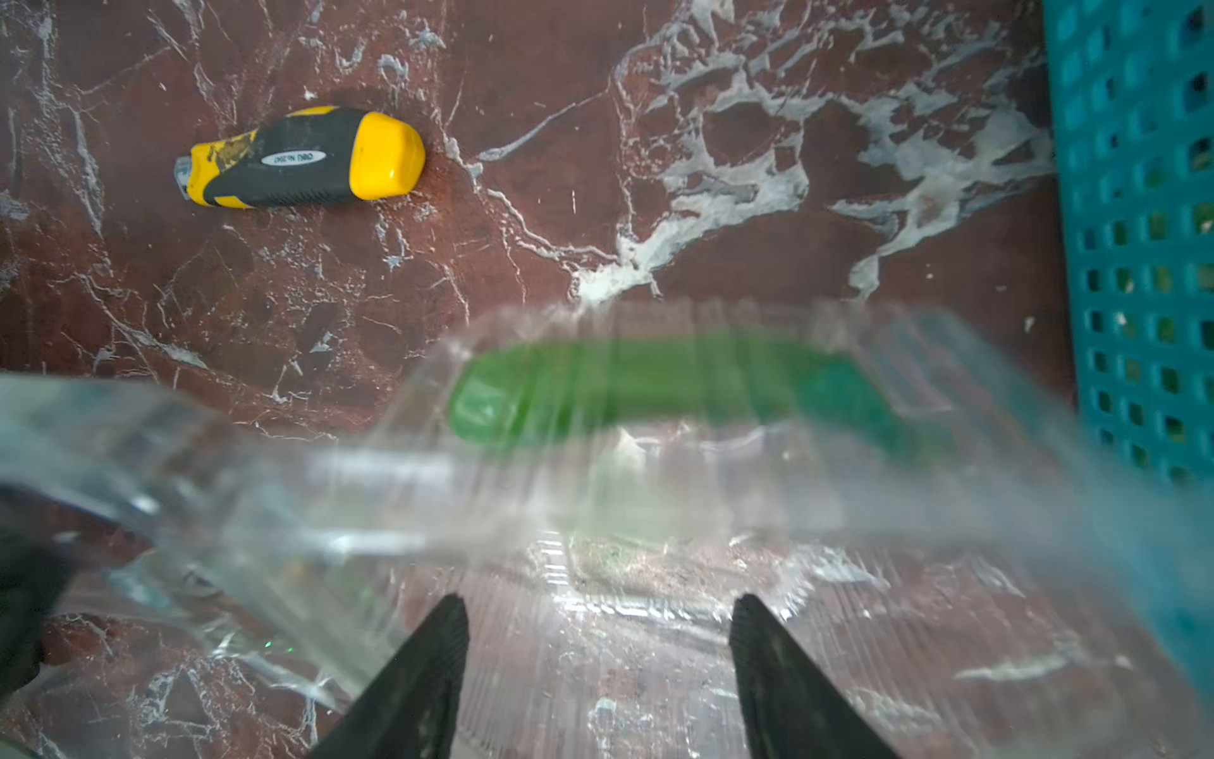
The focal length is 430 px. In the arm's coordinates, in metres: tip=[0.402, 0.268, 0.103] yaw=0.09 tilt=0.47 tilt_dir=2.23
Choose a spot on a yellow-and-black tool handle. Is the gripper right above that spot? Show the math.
Yellow-and-black tool handle: at (331, 154)
Going straight down, the gripper lands at: (654, 487)
Offset right in the picture ≈ -0.136 m
Offset up in the picture ≈ 0.131 m
Picture right, in the arm's axes = (cos(yaw), sin(yaw)) = (cos(0.09), sin(0.09)) = (0.996, 0.090)
Picture up, in the arm's axes = (-sin(yaw), cos(yaw)) = (-0.090, 0.996)
Move = offset right × picture right + offset up × picture up = -0.136 × (0.996, 0.090) + 0.131 × (-0.090, 0.996) = (-0.147, 0.118) m
Goal = tip + move = (0.402, 0.268) + (-0.147, 0.118) = (0.255, 0.386) m
Length of the move = √((-0.147)² + 0.118²) = 0.189 m
Lined up (within 0.02 m)? 0.189 ≥ 0.02, so no
